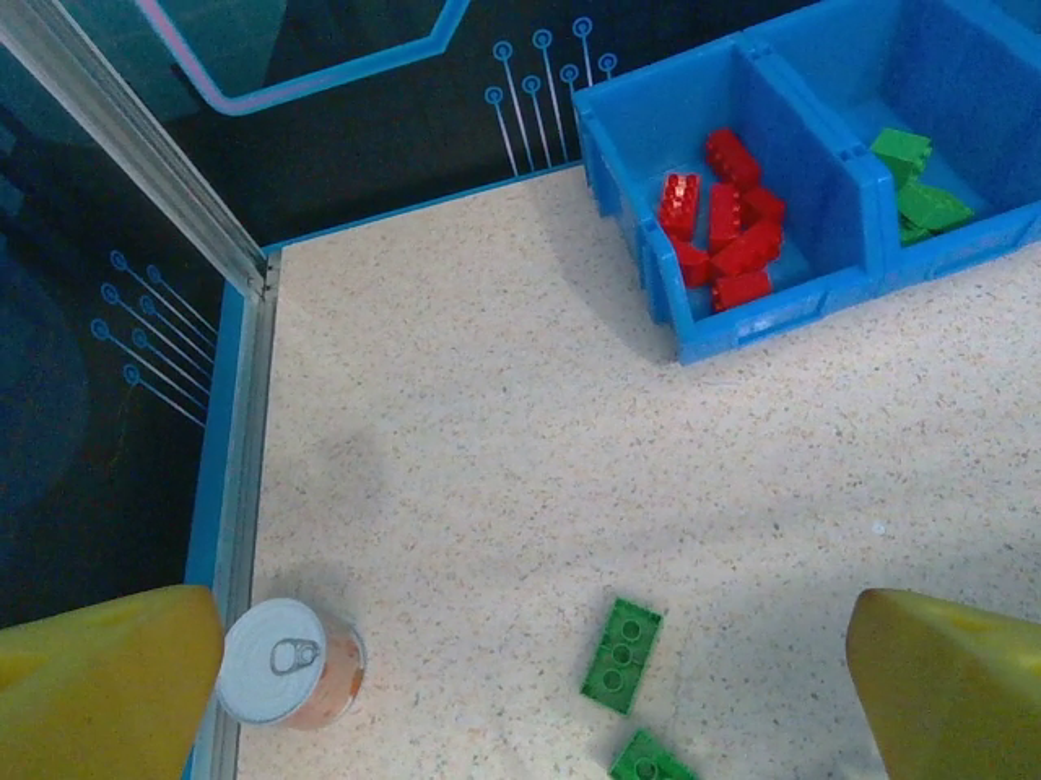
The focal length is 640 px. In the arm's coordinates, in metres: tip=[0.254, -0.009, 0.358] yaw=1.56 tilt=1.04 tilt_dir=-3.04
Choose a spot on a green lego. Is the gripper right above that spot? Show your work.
Green lego: pixel (630, 632)
Going straight down, the gripper lands at: (637, 743)
Error right in the picture ≈ 0.000 m
Error up in the picture ≈ 0.062 m
Picture right, in the arm's axes = (cos(yaw), sin(yaw)) = (cos(1.56), sin(1.56)) = (0.011, 1.000)
Picture up, in the arm's axes = (-sin(yaw), cos(yaw)) = (-1.000, 0.011)
Move = error right × picture right + error up × picture up = 0.000 × (0.011, 1.000) + 0.062 × (-1.000, 0.011) = (-0.062, 0.001) m
Goal = tip + move = (0.254, -0.009) + (-0.062, 0.001) = (0.192, -0.008) m
Length of the move = √((-0.062)² + 0.001²) = 0.062 m
Lined up (within 0.02 m)? 0.062 ≥ 0.02, so no
